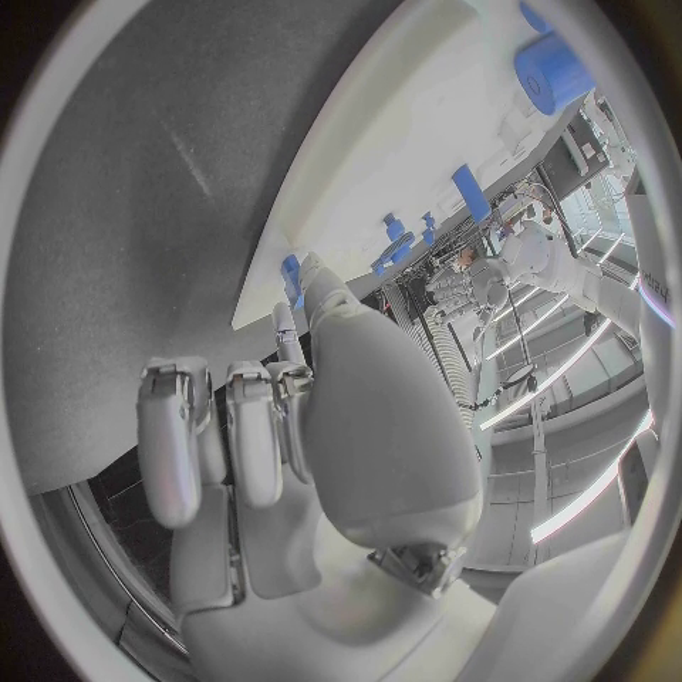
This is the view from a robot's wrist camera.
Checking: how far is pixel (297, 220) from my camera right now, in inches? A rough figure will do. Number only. 3
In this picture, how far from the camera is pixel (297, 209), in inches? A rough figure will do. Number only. 3
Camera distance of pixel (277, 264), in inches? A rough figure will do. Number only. 5
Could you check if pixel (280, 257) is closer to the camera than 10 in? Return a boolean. true
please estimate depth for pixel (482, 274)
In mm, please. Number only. 362
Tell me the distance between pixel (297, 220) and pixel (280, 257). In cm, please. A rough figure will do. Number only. 4
